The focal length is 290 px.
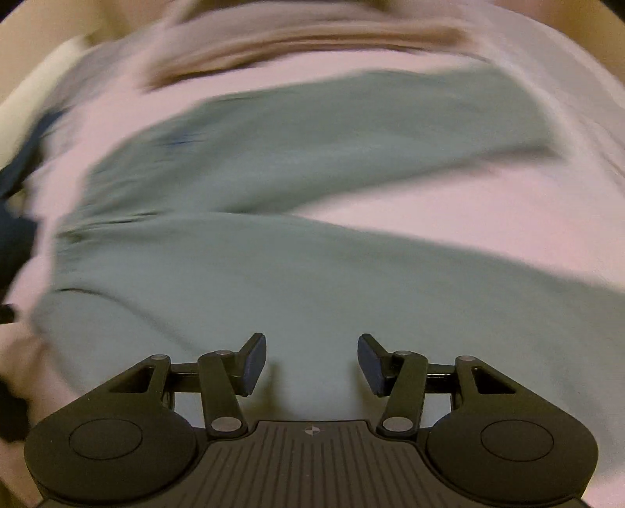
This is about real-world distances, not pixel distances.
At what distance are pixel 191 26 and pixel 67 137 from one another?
0.454 meters

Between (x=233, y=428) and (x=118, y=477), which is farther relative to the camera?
(x=233, y=428)

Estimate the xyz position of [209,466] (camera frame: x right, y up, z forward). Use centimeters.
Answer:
(-1.8, -4.0, 4.5)

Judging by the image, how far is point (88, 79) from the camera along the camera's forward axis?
683 millimetres

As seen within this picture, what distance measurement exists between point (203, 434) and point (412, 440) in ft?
0.156

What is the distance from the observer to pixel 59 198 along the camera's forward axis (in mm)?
424

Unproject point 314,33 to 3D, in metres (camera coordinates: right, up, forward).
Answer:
(0.024, 0.425, 0.407)

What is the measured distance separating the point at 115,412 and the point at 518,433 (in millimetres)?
97

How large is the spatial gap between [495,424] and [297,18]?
0.598 m

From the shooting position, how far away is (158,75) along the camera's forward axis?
1.415 ft

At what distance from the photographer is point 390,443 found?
0.172 ft

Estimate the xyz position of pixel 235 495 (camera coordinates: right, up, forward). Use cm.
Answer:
(-1.2, -4.1, 3.8)

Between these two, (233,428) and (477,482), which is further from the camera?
(233,428)

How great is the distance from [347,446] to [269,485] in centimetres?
1.9

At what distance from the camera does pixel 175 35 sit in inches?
15.47

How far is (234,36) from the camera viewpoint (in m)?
0.401

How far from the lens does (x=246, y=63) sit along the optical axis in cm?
44.3

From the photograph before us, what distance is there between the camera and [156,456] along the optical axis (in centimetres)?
4.4

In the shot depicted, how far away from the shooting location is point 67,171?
46.0 cm

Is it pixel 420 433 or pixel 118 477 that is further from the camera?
pixel 420 433
